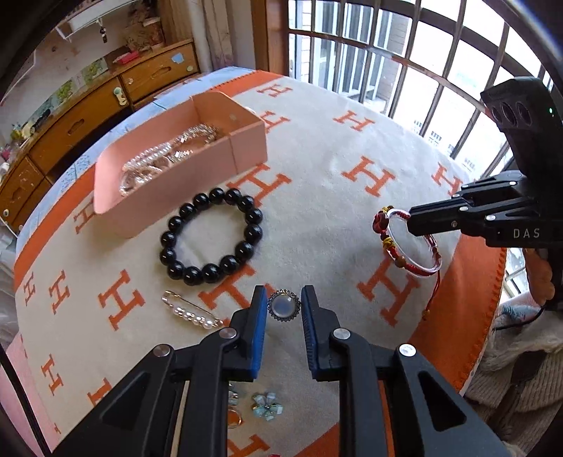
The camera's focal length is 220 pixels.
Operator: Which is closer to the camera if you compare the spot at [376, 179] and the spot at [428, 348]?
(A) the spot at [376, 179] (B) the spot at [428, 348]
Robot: B
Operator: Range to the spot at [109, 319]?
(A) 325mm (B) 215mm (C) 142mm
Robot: C
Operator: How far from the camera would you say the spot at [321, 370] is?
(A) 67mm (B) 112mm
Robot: A
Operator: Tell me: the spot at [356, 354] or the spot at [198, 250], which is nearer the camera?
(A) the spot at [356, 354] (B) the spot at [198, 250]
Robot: A
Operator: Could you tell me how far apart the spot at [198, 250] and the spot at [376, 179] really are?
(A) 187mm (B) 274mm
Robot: A
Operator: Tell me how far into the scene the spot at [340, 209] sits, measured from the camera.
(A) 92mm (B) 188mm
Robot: B
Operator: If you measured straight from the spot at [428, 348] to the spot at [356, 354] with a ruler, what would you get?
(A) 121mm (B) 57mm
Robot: A
